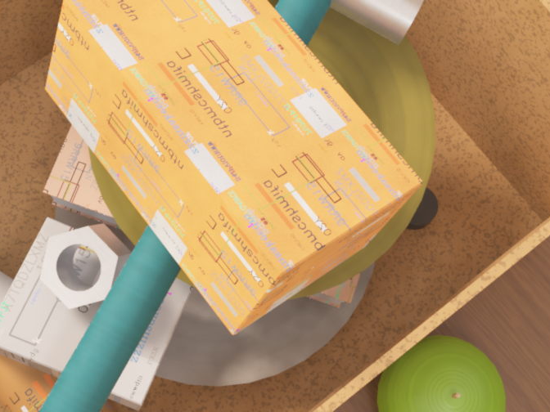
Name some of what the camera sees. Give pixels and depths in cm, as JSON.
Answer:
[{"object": "box", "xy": [227, 142], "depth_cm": 34.5}, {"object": "nut", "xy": [65, 272], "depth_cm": 44.7}]

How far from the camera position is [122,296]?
40.1 centimetres

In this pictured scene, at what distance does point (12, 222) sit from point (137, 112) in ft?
0.736

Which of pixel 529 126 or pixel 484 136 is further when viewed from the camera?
pixel 484 136

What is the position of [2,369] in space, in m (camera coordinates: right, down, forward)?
(-0.149, 0.090, 0.468)

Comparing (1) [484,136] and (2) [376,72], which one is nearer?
(2) [376,72]

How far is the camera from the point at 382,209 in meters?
0.356

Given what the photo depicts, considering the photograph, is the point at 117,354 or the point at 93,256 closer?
the point at 117,354

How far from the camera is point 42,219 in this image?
1.771 feet

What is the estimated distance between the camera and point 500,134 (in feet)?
1.709

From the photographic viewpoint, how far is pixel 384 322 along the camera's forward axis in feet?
1.726

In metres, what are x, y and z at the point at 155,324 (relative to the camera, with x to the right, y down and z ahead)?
(-0.065, 0.065, 0.462)

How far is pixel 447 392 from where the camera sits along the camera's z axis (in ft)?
1.483

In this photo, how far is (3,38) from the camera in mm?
523

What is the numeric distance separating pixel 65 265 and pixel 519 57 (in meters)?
0.266

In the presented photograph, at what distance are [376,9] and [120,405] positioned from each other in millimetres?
275

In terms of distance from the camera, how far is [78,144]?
47.4 cm

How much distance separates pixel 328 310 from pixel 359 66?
147mm
